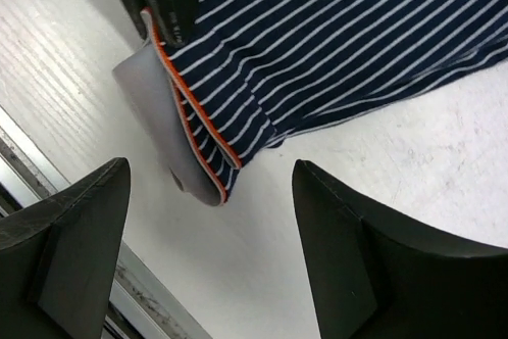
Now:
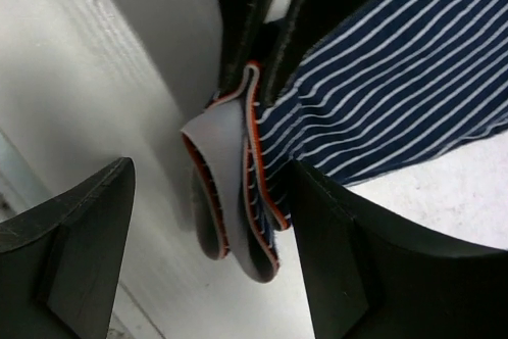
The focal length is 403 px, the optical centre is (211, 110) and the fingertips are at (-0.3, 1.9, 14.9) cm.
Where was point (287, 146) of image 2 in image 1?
[223, 85]
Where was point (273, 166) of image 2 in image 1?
[212, 104]
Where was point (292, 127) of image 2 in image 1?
[222, 67]
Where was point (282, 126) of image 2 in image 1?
[204, 64]
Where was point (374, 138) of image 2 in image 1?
[329, 73]
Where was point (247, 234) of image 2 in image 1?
[192, 160]
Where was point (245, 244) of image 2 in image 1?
[190, 169]
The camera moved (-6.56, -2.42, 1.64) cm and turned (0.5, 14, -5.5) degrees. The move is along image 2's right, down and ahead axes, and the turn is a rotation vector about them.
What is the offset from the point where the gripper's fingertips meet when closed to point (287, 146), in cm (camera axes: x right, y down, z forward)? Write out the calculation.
Same point in image 1: (223, 85)
Lens distortion: small
With the camera's turn undone = (223, 85) rotated by (-0.5, -14, 5.5) degrees = (126, 85)
Shift in x = 126 - 287 = -161 px
Pixels from centre = 126 - 211 = -85 px
Depth = (focal length * move right - pixels from centre * move ahead) / shift = (403 * (-6.56) - (-85) * 1.64) / (-161) = (-2643.68 - (-139.4)) / (-161) = -2504.28 / (-161) = 15.6 cm
Right of the camera = (x - centre x) * depth / focal length = (287 - 211) * 15.6 / 403 = 2.9 cm
Down from the camera = (y - centre y) * depth / focal length = (146 - 110) * 15.6 / 403 = 1.4 cm
From the fingertips = (right, down, depth) - fingertips = (2.9, 1.4, 15.6) - (-0.3, 1.9, 14.9) = (3.2, -0.5, 0.7) cm
Between the fingers? maybe
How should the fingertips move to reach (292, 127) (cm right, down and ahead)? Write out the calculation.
Same point in image 1: (222, 67)
Lens distortion: small
With the camera's turn undone = (222, 67) rotated by (-0.5, -14, 5.5) degrees = (126, 66)
Shift in x = 126 - 292 = -166 px
Pixels from centre = 126 - 211 = -85 px
Depth = (focal length * move right - pixels from centre * move ahead) / shift = (403 * (-6.56) - (-85) * 1.64) / (-166) = (-2643.68 - (-139.4)) / (-166) = -2504.28 / (-166) = 15.1 cm
Right of the camera = (x - centre x) * depth / focal length = (292 - 211) * 15.1 / 403 = 3.0 cm
Down from the camera = (y - centre y) * depth / focal length = (127 - 110) * 15.1 / 403 = 0.6 cm
From the fingertips = (right, down, depth) - fingertips = (3.0, 0.6, 15.1) - (-0.3, 1.9, 14.9) = (3.3, -1.3, 0.2) cm
Between the fingers? maybe
